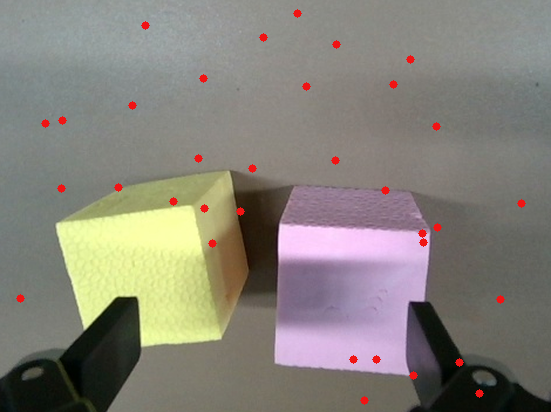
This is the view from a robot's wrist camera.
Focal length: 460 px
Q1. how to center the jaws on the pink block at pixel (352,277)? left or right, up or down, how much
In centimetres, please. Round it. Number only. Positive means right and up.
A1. [3, 1]

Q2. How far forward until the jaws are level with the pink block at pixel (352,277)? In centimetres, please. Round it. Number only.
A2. 2

